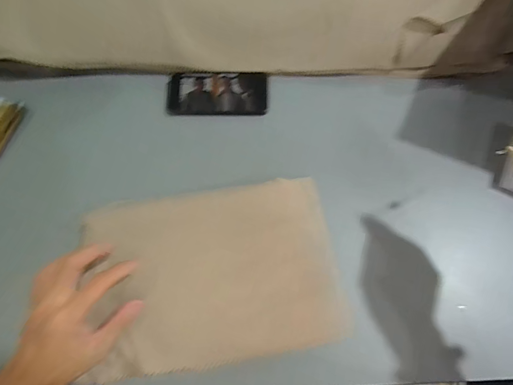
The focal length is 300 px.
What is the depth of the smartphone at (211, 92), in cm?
48.8
